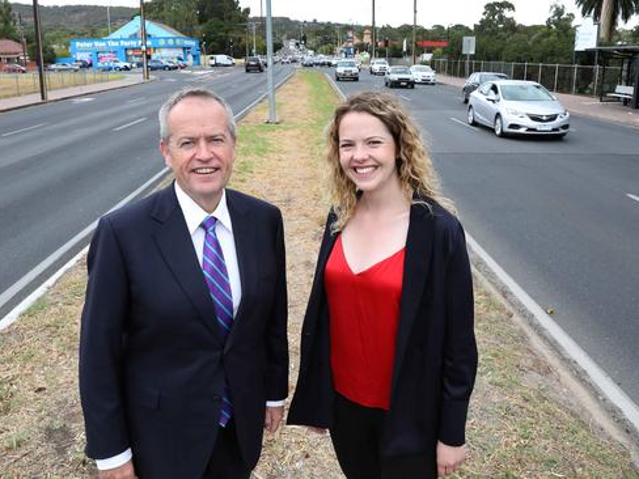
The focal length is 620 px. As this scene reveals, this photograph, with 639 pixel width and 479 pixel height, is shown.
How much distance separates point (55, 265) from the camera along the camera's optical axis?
6.73 meters

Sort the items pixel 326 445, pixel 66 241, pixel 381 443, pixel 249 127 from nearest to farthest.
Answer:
pixel 381 443, pixel 326 445, pixel 66 241, pixel 249 127

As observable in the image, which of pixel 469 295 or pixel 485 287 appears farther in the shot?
pixel 485 287

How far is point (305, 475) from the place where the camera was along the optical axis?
325 cm

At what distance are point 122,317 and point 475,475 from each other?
2119mm

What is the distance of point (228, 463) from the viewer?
2.33 meters

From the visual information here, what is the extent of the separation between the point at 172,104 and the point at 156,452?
122cm

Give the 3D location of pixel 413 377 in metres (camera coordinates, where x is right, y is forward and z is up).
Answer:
(0.35, 2.30, -0.51)

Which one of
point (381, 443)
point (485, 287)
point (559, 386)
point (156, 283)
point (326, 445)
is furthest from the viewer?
point (485, 287)

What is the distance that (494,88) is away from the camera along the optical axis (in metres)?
18.4

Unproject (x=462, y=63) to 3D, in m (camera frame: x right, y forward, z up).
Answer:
(13.00, 56.41, 15.99)

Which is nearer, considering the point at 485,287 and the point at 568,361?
the point at 568,361

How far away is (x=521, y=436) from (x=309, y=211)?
5271mm

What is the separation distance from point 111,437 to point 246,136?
1389 centimetres

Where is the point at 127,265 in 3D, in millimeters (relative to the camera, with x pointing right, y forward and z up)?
(-628, 2006, -84)

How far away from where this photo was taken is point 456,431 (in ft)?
7.42

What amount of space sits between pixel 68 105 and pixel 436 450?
30.8 m

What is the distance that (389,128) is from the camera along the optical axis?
7.81 ft

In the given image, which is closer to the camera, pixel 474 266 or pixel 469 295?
pixel 469 295

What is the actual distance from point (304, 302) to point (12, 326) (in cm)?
239

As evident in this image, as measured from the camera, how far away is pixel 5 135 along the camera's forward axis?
18.2m

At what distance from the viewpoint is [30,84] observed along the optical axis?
4679 cm

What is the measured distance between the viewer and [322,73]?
190ft
